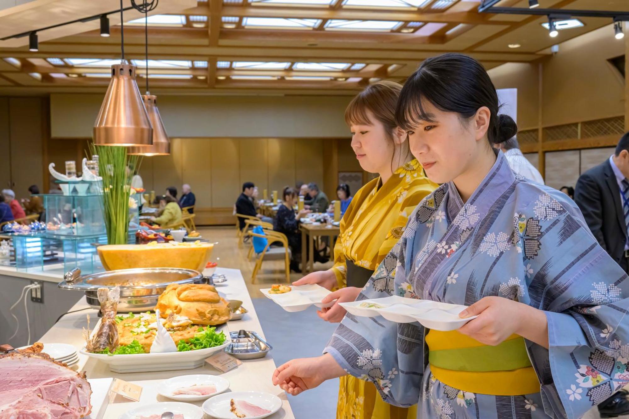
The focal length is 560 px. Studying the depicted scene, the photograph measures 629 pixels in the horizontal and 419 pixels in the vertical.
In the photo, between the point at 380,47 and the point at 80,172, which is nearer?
the point at 380,47

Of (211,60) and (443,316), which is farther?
(211,60)

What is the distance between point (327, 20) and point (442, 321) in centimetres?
729

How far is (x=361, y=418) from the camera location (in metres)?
1.68

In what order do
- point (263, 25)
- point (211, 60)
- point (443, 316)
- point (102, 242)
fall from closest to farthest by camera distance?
point (443, 316), point (102, 242), point (263, 25), point (211, 60)

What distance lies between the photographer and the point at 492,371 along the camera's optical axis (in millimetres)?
1140

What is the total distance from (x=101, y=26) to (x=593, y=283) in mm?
3976

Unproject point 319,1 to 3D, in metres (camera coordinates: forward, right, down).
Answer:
(7.09, 0.06, -2.62)

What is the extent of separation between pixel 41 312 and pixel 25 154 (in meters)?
12.6

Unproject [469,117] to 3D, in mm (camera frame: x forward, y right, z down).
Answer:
(1175, 323, -192)

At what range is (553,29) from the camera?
5621 millimetres

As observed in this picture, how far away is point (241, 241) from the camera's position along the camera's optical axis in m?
11.8

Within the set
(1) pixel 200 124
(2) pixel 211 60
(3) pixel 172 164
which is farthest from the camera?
(3) pixel 172 164

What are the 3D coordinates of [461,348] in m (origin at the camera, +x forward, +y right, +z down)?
(1.17, 0.31, 0.29)

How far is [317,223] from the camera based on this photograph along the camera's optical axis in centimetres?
841

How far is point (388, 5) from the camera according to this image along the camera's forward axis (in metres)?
7.26

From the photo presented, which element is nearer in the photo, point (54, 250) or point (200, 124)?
point (54, 250)

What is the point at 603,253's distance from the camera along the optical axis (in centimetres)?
109

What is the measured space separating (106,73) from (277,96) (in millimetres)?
4088

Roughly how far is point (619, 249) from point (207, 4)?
558 centimetres

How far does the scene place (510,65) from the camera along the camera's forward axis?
10.7m

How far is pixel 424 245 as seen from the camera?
1.28m

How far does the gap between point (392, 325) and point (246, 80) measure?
11.4 metres
